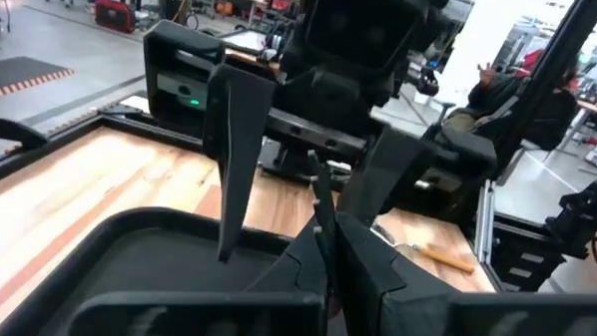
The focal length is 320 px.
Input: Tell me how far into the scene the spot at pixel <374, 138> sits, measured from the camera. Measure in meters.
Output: I'd estimate 0.172 m.
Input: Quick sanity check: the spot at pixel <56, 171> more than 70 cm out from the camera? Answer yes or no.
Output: no
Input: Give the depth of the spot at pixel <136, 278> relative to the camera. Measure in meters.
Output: Estimated at 0.348 m.
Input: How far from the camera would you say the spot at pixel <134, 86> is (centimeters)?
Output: I'd say 301.9 cm.
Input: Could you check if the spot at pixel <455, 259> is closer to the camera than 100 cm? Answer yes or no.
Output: yes
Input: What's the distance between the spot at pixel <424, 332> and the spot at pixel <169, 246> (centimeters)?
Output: The distance is about 40.5 cm.
